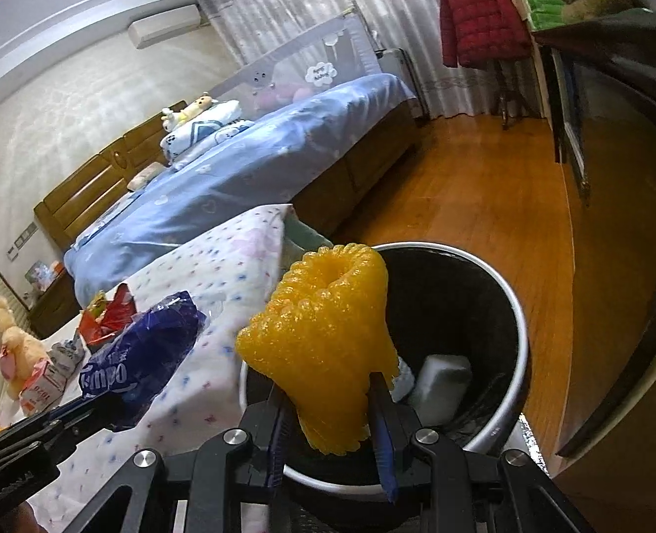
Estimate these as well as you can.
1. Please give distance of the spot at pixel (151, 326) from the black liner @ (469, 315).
23.7 centimeters
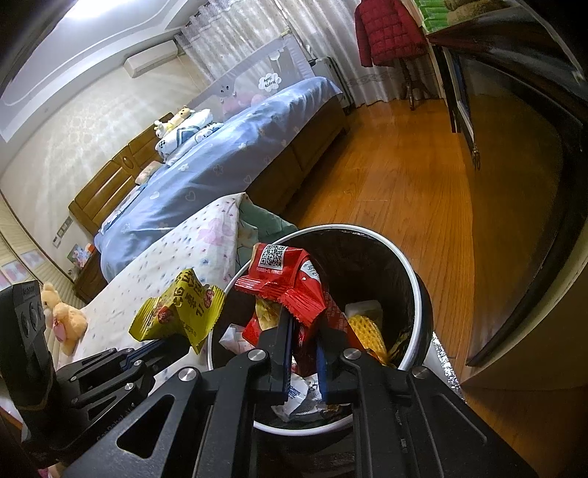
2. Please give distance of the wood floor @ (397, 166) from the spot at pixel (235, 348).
111.9 centimeters
